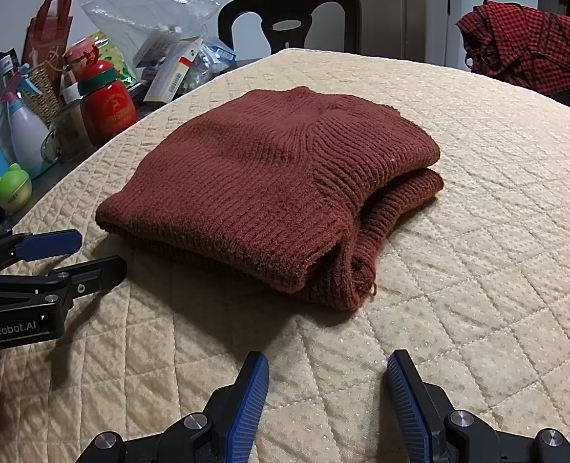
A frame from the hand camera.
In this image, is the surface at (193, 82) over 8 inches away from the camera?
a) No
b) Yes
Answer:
b
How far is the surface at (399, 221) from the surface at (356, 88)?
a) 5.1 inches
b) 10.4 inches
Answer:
b
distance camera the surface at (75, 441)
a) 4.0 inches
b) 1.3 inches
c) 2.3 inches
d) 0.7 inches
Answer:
a
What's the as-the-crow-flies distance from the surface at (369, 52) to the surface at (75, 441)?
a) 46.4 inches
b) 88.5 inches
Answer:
a
